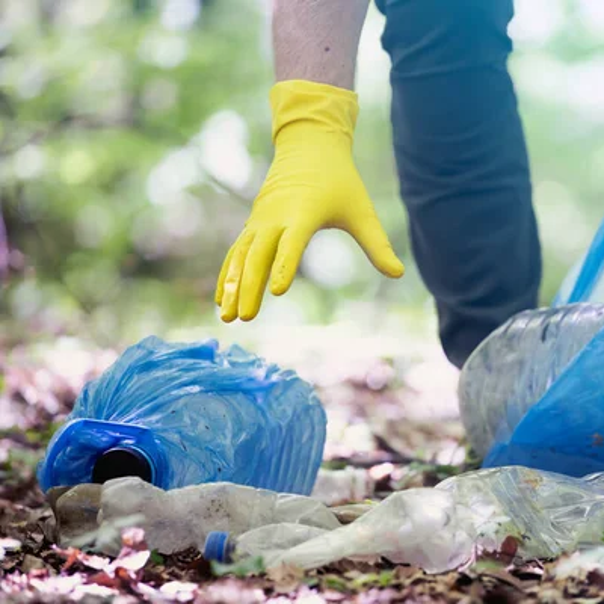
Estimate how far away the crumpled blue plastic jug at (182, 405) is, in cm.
236.4
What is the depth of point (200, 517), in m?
2.20
